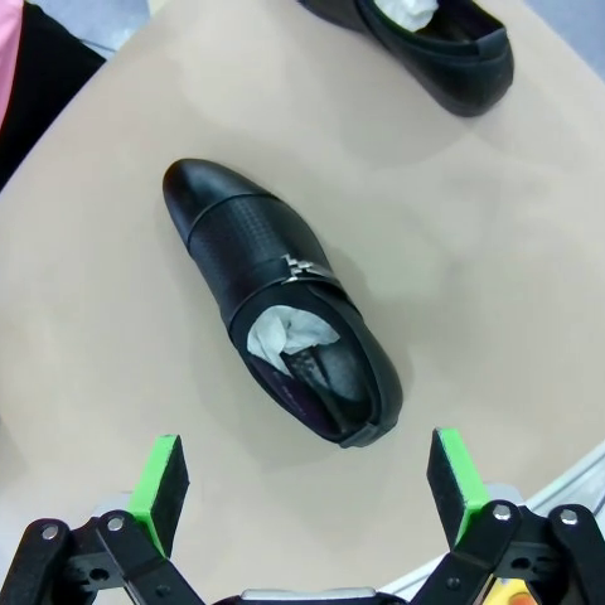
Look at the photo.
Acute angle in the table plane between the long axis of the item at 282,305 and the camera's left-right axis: 52°
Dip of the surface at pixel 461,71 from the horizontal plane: 75°
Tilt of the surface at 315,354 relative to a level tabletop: 23°
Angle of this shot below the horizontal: 77°
